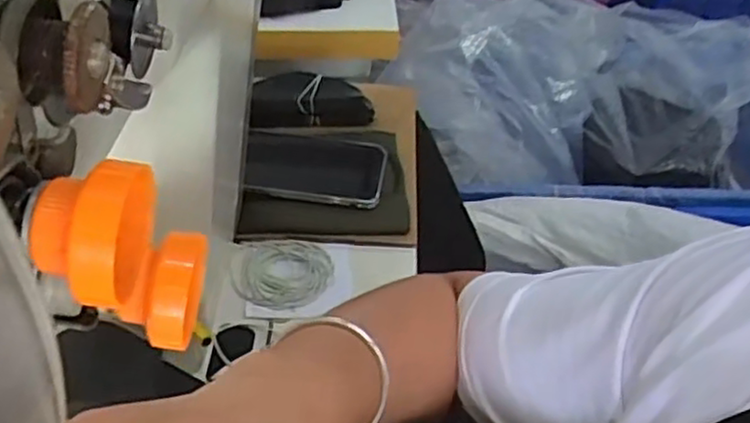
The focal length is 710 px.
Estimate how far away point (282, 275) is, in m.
0.58
